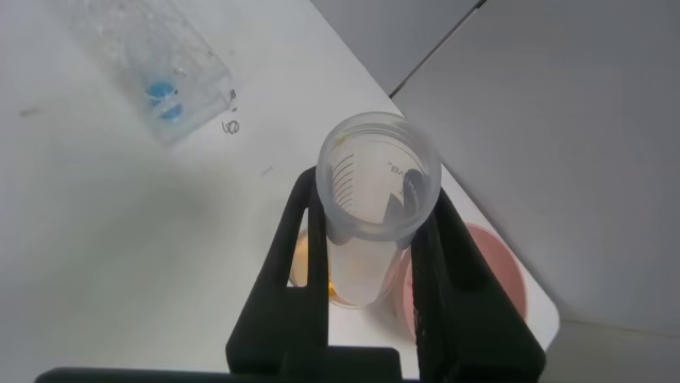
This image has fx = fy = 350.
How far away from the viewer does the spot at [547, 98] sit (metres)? approximately 0.304 metres
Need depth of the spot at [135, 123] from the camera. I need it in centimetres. approximately 35.7 centimetres
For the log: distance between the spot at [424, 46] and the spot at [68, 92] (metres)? approximately 0.369 metres
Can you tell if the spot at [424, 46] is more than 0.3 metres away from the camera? yes
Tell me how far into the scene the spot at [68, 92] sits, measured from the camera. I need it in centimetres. approximately 34.4 centimetres
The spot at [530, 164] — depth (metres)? approximately 0.361 metres
